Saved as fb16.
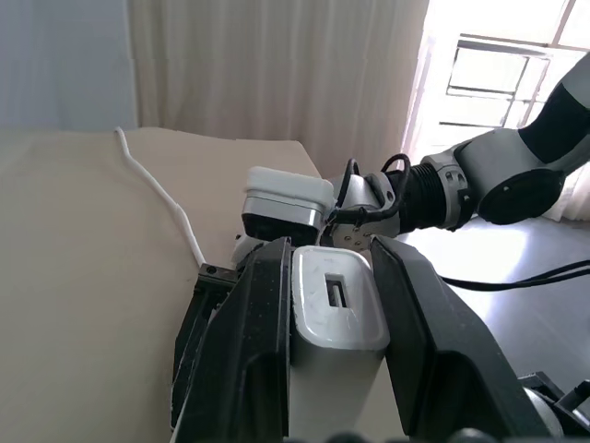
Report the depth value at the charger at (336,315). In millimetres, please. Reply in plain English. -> Close to 81 millimetres.
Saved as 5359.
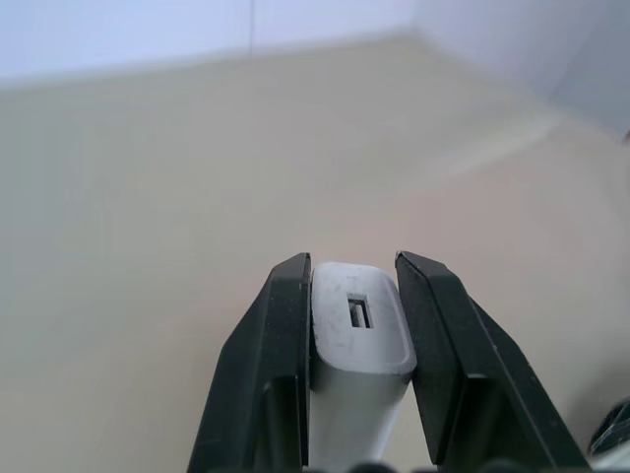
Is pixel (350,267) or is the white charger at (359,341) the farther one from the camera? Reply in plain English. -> Probably pixel (350,267).
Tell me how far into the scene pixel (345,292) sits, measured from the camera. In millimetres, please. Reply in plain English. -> Estimated at 94 millimetres.
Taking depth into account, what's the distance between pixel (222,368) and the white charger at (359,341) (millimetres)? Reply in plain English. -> 29 millimetres
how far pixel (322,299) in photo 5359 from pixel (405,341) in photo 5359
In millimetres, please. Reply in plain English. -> Best guess: 21 millimetres.
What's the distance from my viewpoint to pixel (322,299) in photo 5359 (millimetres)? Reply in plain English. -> Depth: 90 millimetres.
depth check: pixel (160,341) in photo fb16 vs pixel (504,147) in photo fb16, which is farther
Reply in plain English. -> That's pixel (504,147) in photo fb16.
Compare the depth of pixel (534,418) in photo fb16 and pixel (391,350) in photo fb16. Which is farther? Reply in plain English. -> Pixel (391,350) in photo fb16 lies farther out.
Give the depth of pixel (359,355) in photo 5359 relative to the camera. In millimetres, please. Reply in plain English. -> Around 77 millimetres.
